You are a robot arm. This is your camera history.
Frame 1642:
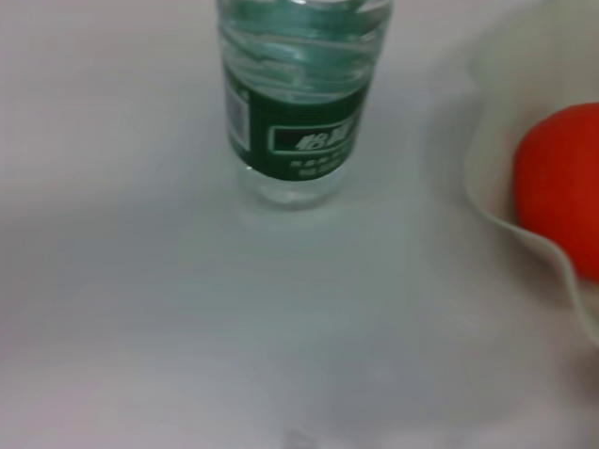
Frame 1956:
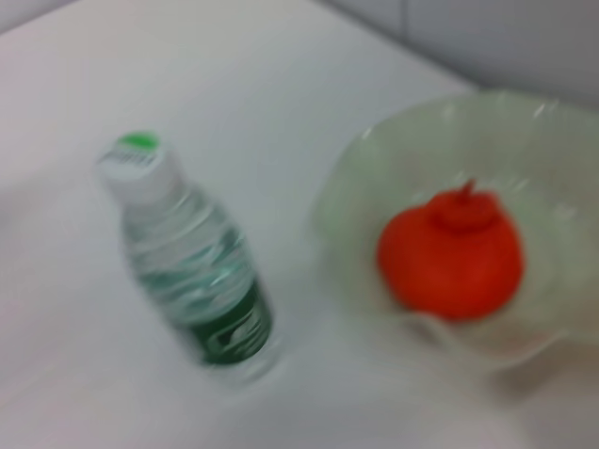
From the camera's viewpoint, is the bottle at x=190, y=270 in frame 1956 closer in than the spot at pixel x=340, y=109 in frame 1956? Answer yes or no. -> yes
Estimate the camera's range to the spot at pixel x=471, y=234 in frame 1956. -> 335 mm
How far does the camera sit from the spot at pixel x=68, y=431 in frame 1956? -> 357 mm
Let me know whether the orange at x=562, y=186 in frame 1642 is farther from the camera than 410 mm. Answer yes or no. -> no
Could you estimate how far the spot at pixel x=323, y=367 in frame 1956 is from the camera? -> 357 mm
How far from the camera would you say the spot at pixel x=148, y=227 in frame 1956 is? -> 261 mm
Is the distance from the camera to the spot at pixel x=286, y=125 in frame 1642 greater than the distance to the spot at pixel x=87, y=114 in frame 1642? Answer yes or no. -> no
